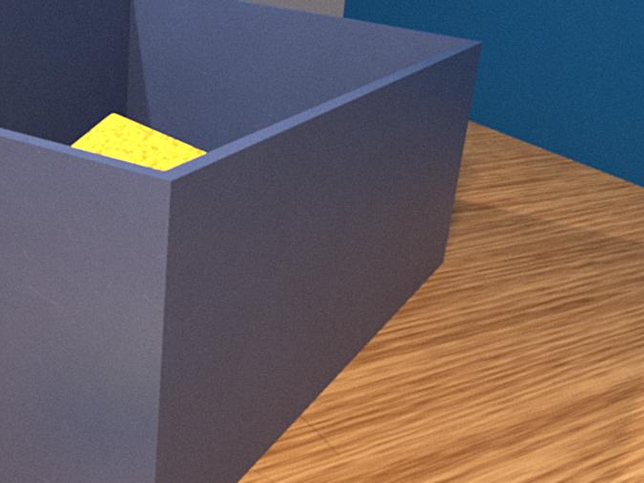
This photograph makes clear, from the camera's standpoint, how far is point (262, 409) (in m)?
0.443

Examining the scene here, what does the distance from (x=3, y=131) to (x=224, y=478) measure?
18.5cm

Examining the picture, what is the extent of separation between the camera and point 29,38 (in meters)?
0.655

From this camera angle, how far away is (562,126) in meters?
1.041

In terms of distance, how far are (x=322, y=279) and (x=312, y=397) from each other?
0.075 metres

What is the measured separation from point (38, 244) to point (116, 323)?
0.042m

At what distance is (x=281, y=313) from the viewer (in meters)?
0.434

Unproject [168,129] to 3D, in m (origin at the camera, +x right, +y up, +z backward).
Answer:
(-0.130, 0.094, -0.778)

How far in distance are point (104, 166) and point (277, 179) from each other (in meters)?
0.091

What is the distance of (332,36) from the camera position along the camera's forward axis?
0.692 metres

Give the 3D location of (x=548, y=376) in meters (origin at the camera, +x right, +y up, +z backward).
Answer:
(0.138, -0.082, -0.570)

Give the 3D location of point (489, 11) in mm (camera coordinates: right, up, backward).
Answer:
(198, 272, -1104)

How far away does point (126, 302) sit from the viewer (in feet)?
1.100

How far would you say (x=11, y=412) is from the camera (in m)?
0.379

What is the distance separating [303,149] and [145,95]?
403 millimetres

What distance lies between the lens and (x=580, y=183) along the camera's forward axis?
95.6 centimetres

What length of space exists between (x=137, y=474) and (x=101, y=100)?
456mm

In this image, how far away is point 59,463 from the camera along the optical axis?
37.6 cm
